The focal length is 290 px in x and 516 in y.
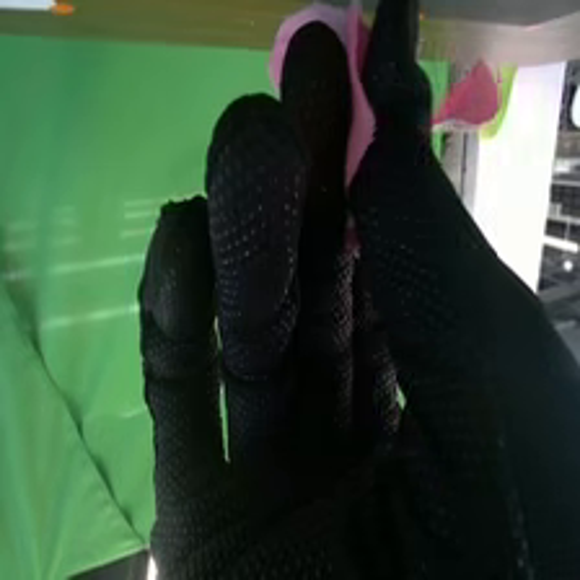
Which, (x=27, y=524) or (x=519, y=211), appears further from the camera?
(x=519, y=211)

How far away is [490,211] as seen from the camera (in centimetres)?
263.9

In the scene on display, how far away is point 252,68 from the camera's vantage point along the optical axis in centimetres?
113.0

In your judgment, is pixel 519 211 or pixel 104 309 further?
pixel 519 211

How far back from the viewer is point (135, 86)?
38.37 inches

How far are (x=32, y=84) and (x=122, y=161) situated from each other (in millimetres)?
258

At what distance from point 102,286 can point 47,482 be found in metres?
0.484

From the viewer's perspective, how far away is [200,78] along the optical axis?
1060mm

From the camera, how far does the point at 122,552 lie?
4.150ft

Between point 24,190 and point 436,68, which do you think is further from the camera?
point 436,68

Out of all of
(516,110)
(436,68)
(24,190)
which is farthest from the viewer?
(516,110)

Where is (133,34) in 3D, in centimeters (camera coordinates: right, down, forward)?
(-15.1, -13.5, 27.5)

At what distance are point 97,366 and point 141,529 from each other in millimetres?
480

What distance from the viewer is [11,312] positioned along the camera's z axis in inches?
38.42

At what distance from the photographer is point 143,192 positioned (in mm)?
1048

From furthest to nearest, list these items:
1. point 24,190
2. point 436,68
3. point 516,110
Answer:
point 516,110 > point 436,68 > point 24,190

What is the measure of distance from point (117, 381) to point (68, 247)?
336 millimetres

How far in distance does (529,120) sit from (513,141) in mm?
155

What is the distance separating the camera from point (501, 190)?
2.600 meters

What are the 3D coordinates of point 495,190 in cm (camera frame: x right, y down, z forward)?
(182.5, -49.5, 261.0)

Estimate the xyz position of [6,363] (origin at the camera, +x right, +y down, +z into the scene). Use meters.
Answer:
(-0.978, 0.145, 0.992)

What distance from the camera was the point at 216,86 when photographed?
1.087 metres

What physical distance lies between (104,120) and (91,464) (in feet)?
2.497
